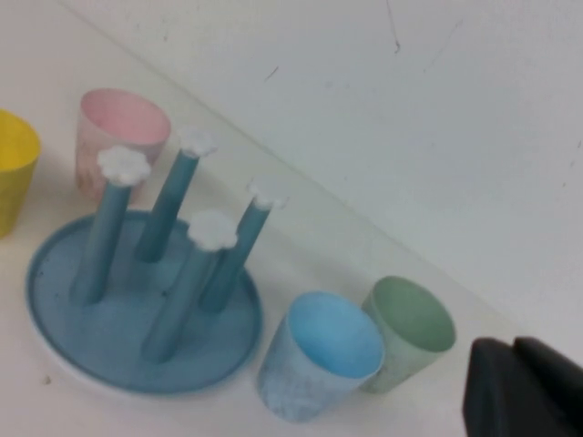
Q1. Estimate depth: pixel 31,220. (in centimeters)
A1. Approximately 45.8 centimeters.

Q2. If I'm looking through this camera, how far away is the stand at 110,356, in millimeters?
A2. Approximately 400 millimeters.

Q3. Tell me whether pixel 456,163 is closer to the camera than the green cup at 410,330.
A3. No.

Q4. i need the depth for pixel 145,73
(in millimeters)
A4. Approximately 692 millimeters.

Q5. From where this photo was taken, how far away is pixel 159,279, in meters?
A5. Approximately 0.470 meters.

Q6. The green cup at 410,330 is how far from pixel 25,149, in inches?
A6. Approximately 13.7 inches.

